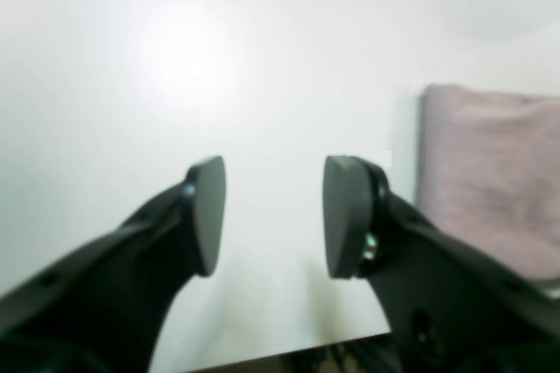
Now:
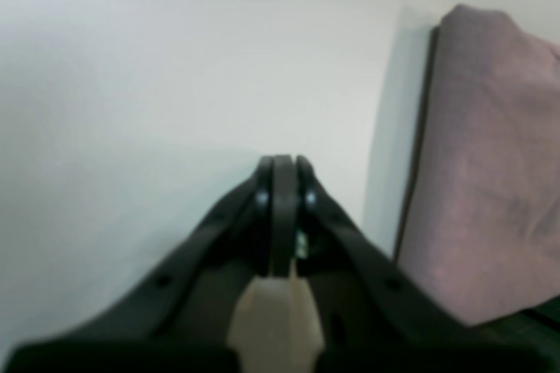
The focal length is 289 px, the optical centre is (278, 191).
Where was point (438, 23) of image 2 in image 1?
[423, 93]
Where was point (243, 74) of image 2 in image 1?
[315, 124]
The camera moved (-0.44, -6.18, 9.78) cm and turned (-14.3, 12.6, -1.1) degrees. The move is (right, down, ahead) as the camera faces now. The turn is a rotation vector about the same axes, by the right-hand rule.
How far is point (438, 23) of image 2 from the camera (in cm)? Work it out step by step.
Same point in image 1: (423, 93)
Lens distortion: small
Corrected for the turn = (423, 93) rotated by (14.3, -12.6, 1.1) degrees = (365, 19)
Disparity in x = 365 − 438 = -73 px
Pixels from centre = 365 − 278 = 87 px
Depth = (focal length × move right − pixels from centre × move ahead) / disparity = (289 × (-0.44) − 87 × 9.78) / (-73) = (-127.16 − 850.86) / (-73) = -978.02 / (-73) = 13.4 cm
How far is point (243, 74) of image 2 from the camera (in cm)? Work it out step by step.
Same point in image 1: (315, 124)
Lens distortion: small
Corrected for the turn = (315, 124) rotated by (14.3, -12.6, 1.1) degrees = (253, 42)
Disparity in y = 42 − 74 = -32 px
Pixels from centre = 42 − 191 = -149 px
Depth = (focal length × move down − pixels from centre × move ahead) / disparity = (289 × (-6.18) − (-149) × 9.78) / (-32) = (-1786.02 − (-1457.22)) / (-32) = -328.8 / (-32) = 10.3 cm
